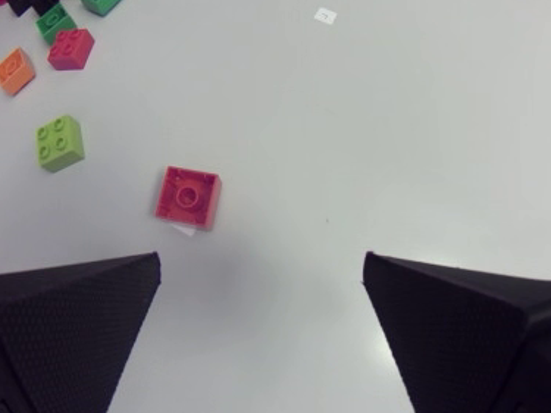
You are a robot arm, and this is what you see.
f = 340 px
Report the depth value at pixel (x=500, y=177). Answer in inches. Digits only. 8.5
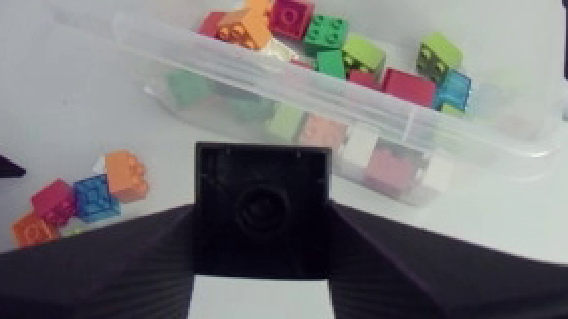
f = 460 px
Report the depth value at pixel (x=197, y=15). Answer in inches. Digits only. 14.7
